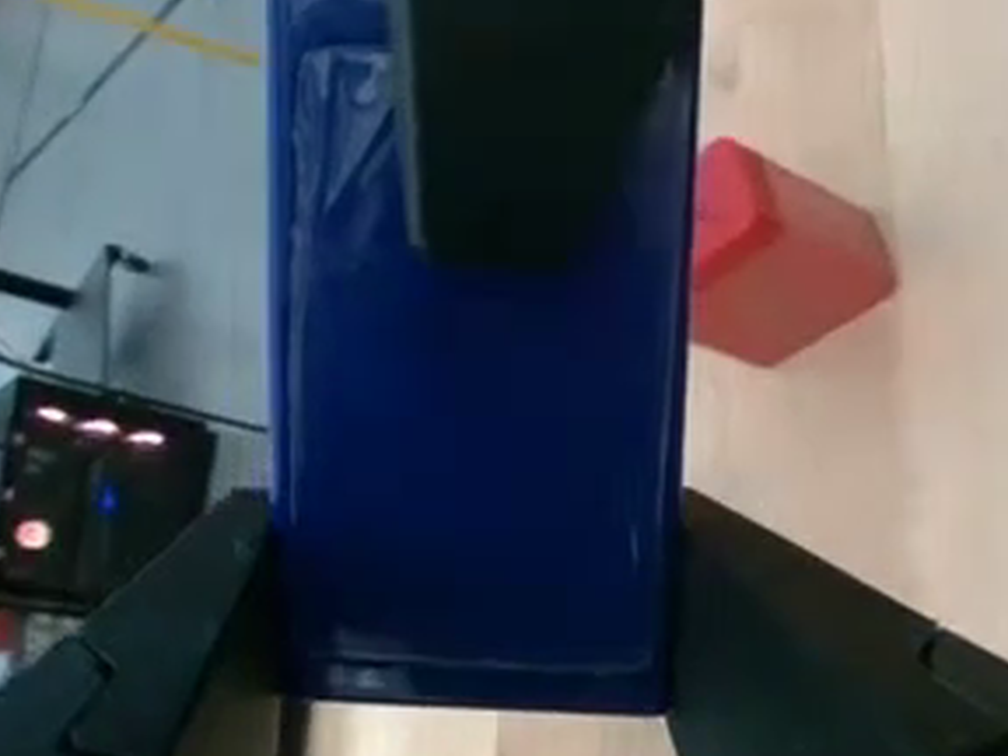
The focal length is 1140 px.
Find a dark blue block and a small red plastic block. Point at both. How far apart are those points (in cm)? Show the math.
Dark blue block: pixel (477, 386), depth: about 9.6 cm
Small red plastic block: pixel (789, 250), depth: about 25.6 cm
Offset in the image plane: about 9.1 cm
Depth offset = 25.6 - 9.6 = 16.0 cm
Distance = sqrt(offset in the image plane^2 + depth offset^2) = sqrt(9.1^2 + 16.0^2) = 18.4 cm
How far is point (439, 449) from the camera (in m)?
0.097
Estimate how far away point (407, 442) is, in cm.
9.7
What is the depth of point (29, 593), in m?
2.211
